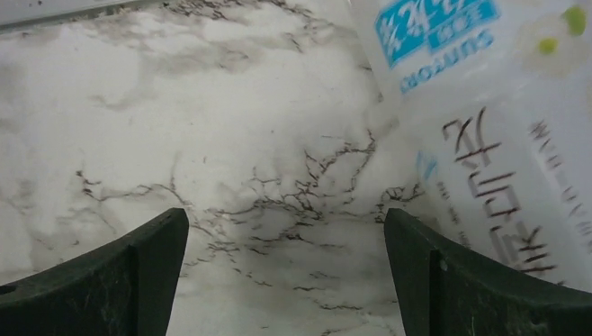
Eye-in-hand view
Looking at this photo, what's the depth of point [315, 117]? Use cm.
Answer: Roughly 17.1 centimeters.
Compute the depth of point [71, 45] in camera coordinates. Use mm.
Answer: It's roughly 203 millimeters from the lens.
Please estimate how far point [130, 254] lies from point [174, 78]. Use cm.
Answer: Close to 11.0 centimeters.
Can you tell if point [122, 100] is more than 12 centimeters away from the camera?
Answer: Yes
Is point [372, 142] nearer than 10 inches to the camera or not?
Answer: Yes
